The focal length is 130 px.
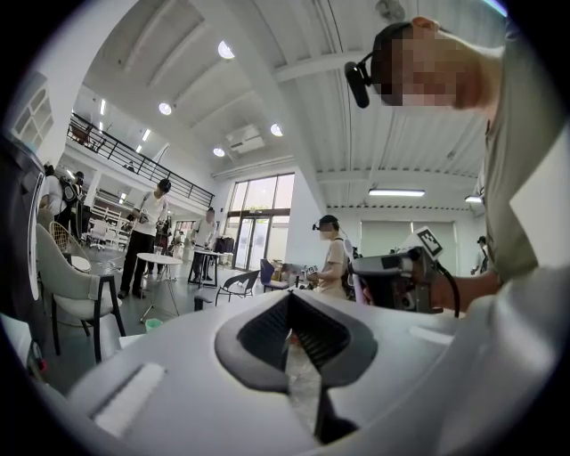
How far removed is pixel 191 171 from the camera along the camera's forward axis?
16.879 feet

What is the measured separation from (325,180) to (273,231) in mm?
3195

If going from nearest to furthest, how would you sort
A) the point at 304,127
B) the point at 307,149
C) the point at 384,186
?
the point at 304,127
the point at 307,149
the point at 384,186

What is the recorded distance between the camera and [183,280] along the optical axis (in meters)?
2.325

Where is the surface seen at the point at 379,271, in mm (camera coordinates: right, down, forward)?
(147, 71, 187)

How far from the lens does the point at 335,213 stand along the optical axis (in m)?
4.182

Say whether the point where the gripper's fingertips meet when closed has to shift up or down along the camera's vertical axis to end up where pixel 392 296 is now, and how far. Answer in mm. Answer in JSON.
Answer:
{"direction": "down", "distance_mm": 70}

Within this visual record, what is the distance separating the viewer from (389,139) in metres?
1.452

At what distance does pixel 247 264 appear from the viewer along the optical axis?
16.866 ft

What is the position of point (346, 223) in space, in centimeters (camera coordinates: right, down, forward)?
(181.5, -9.7, 398.7)

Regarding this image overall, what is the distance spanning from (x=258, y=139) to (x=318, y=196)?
3366 millimetres

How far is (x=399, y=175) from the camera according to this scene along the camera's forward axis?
2.014m

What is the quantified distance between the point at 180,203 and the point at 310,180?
535.4cm

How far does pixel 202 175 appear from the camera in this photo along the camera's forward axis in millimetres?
5678

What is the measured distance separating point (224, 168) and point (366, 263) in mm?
7370

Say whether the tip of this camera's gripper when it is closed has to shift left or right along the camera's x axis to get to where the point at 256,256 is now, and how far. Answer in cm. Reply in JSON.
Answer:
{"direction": "left", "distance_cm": 128.3}

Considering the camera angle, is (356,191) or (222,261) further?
(222,261)

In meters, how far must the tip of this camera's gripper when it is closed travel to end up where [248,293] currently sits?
1.843

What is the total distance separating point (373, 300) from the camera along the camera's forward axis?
204 mm

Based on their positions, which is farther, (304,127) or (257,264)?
(257,264)

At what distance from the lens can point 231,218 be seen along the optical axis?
5.886m

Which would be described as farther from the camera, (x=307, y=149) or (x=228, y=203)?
(x=228, y=203)

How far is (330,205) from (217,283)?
3.811 meters

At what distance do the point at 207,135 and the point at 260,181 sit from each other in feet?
10.271

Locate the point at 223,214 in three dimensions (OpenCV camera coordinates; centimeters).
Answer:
(-293.6, -59.2, 579.8)

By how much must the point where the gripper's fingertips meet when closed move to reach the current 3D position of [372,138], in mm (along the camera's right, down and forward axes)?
(1193, -1320, 1423)

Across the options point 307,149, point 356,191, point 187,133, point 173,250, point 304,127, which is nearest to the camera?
point 304,127
